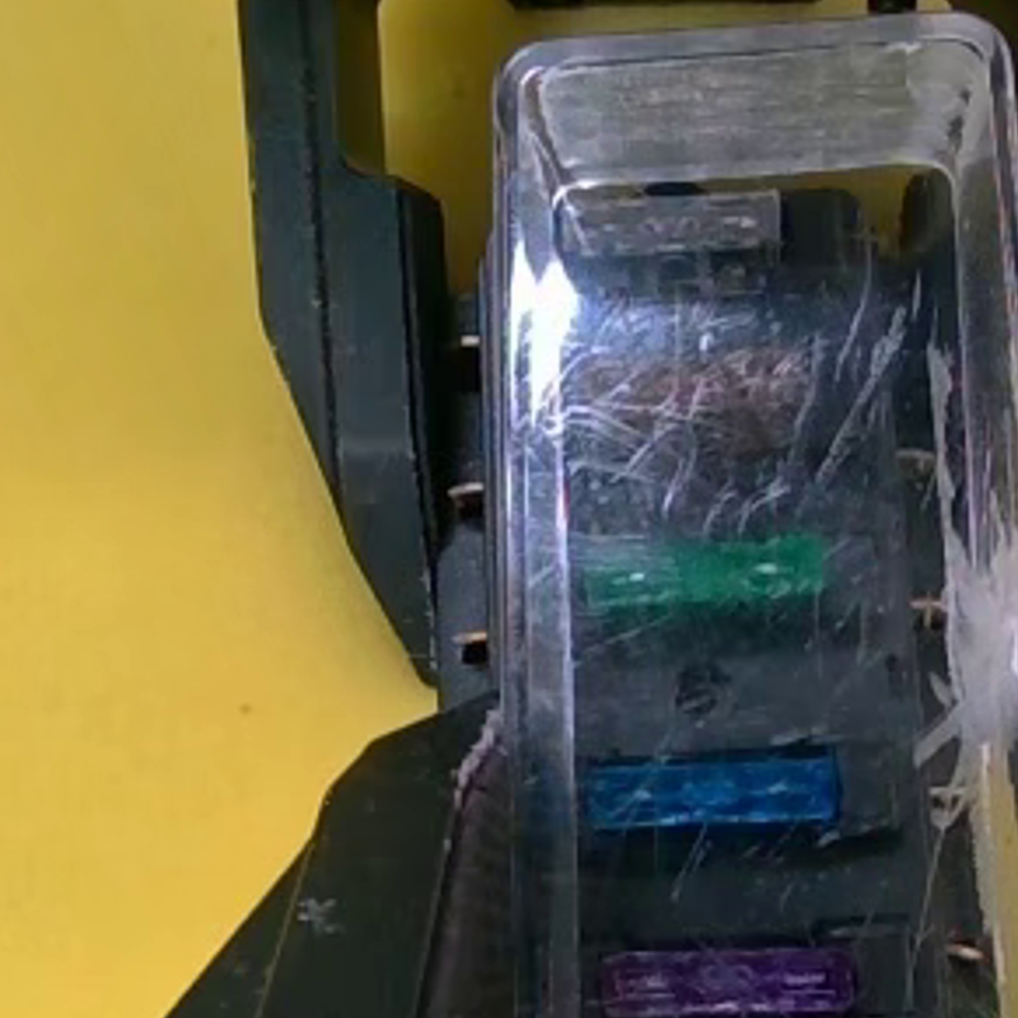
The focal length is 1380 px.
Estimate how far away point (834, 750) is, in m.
0.10
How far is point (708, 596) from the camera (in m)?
0.10
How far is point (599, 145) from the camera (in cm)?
10.2
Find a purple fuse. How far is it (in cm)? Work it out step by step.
Position in the image: (697, 981)
Endpoints: (599, 987), (855, 980)
Span in the image = √((855 - 599)² + (987 - 980)²) = 256 px
Actual span ≈ 1.8 cm
Depth = focal length × actual span / span in the image = 1380 × 1.8 / 256 = 9.7 cm
